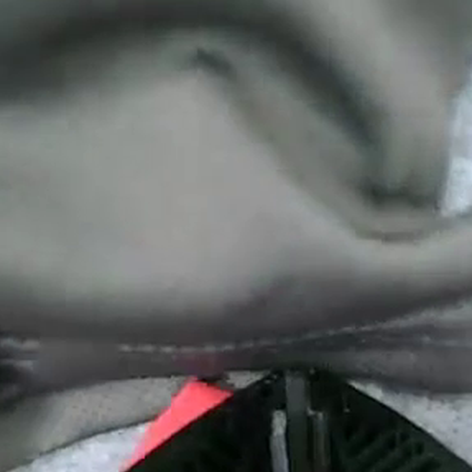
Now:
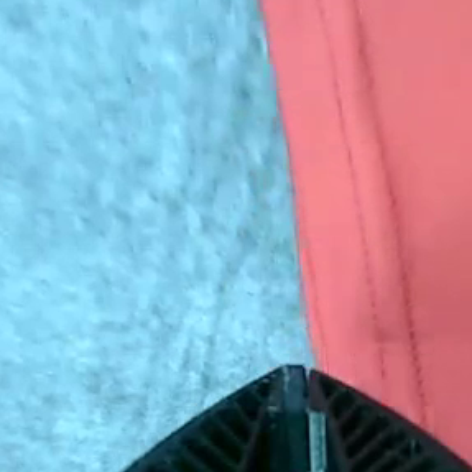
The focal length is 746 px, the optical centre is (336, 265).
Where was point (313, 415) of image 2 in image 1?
on the gripper
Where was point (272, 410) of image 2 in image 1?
on the gripper
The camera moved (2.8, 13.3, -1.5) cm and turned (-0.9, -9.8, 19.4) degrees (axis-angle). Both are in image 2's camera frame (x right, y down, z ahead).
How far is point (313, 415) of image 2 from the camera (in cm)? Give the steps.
Same point in image 1: it moves with the camera, so can't triangulate
Depth ~ 11.3 cm
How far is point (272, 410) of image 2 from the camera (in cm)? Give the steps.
Same point in image 1: it moves with the camera, so can't triangulate
Depth ~ 11.6 cm
